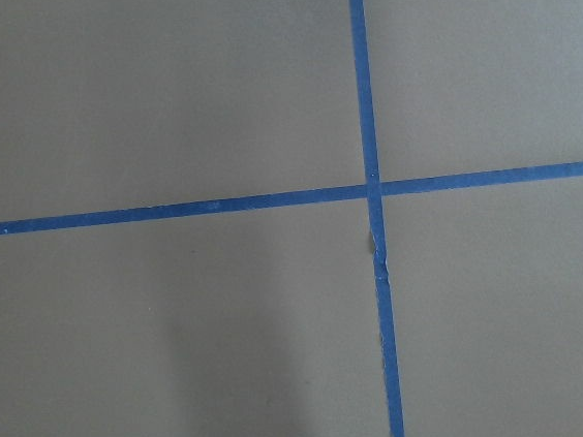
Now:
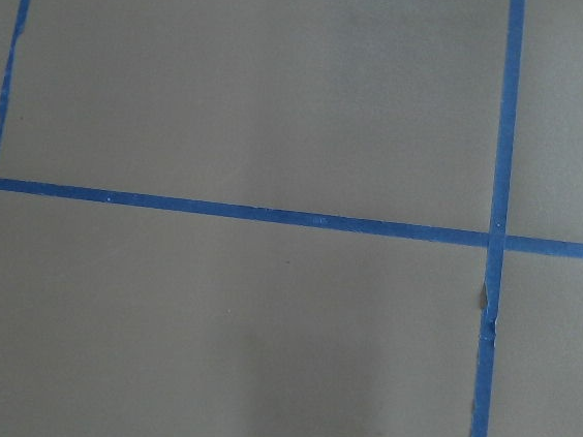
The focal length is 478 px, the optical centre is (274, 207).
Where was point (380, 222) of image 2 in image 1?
[269, 195]
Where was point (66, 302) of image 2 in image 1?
out of view
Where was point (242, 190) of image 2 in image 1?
[134, 193]
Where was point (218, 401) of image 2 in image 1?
[159, 391]
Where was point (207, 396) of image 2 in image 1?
[148, 390]
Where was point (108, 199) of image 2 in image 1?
[5, 231]
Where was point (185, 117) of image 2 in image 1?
[61, 133]
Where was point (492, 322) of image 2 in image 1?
[383, 263]
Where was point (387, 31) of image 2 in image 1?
[236, 10]
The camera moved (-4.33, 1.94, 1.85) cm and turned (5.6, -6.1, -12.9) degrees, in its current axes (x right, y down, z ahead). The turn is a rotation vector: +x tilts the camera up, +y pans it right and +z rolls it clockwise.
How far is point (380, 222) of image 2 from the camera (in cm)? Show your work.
Same point in image 1: (269, 195)
Lens distortion: small
Without the rotation = (269, 195) rotated by (-5.6, 6.1, 12.9) degrees = (317, 246)
Disparity in x = 317 - 380 = -63 px
Pixels from centre = 317 - 274 = 43 px
Depth = (focal length × move right - pixels from centre × move ahead) / disparity = (478 × (-4.33) - 43 × 1.85) / (-63) = (-2069.74 - 79.55) / (-63) = -2149.29 / (-63) = 34.1 cm
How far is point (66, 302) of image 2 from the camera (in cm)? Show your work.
Same point in image 1: out of view, so can't triangulate
Depth by eye ≈ 37.6 cm
